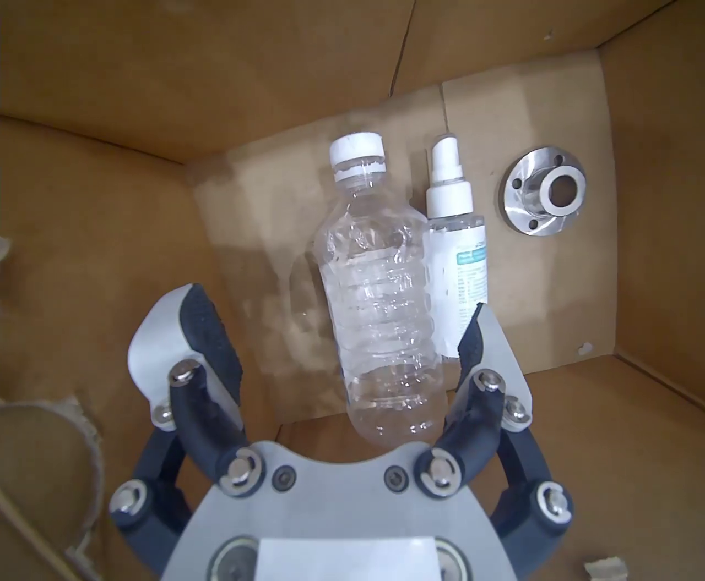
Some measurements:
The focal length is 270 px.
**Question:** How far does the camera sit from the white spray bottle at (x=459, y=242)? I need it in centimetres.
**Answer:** Around 15.6 cm

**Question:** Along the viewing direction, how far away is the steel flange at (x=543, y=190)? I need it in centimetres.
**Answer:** Around 15.8 cm

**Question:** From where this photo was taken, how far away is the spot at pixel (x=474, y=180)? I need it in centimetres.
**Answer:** Around 17.6 cm

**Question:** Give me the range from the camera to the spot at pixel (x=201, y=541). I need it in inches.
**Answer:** Around 1.9 in

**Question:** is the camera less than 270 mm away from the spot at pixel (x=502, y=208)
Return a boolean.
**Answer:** True

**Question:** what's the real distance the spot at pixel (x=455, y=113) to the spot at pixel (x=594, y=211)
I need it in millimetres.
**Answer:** Around 123 mm

